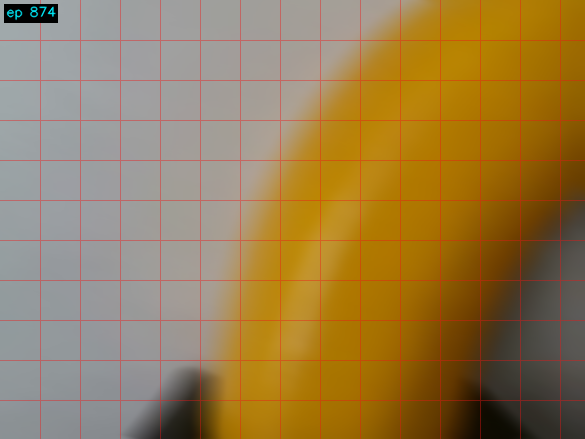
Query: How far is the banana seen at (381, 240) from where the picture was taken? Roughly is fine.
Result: Maybe 75 mm.
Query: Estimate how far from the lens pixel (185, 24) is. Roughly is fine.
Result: It's about 95 mm away.
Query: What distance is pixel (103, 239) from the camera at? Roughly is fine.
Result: Looks like 104 mm.
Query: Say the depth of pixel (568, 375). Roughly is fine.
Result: The depth is 104 mm.
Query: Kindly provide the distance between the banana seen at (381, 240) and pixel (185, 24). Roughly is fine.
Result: That's roughly 52 mm.
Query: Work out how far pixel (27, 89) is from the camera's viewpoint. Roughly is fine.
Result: Close to 97 mm.
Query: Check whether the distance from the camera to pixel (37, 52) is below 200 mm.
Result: yes
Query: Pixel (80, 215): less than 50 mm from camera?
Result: no
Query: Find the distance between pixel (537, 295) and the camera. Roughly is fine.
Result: 100 mm.
